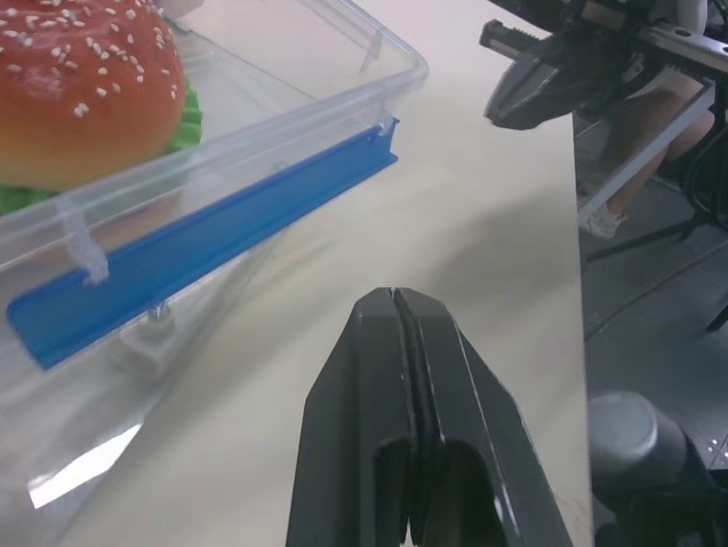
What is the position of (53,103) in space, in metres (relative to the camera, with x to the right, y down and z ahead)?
(-0.087, -0.048, 0.125)

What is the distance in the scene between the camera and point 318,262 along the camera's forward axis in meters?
0.241

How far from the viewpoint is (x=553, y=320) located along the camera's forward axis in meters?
0.272

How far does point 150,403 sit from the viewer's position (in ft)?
0.561

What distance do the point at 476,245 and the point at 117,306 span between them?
219mm

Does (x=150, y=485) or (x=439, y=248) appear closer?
(x=150, y=485)

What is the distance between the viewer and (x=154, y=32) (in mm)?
155

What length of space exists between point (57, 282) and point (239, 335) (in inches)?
3.65

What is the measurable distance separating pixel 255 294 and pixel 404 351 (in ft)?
0.513

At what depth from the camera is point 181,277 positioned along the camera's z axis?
5.30 inches

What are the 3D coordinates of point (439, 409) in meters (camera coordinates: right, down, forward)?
(0.010, 0.019, 0.061)

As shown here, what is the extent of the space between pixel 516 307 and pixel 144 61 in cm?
22.2

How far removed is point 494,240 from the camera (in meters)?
0.297

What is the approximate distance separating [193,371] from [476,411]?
0.150m

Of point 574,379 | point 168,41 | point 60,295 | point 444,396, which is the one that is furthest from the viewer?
point 574,379

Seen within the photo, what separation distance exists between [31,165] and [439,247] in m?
0.206

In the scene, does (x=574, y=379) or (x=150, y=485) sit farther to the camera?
(x=574, y=379)

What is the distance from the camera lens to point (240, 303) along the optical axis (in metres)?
0.211

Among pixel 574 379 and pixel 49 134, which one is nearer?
pixel 49 134

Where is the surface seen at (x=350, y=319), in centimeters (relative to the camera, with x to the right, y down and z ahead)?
(-0.2, 0.8, 8.0)

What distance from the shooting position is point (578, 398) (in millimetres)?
244

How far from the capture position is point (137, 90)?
13.7 centimetres

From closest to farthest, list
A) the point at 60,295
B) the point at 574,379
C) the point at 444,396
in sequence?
the point at 444,396 < the point at 60,295 < the point at 574,379
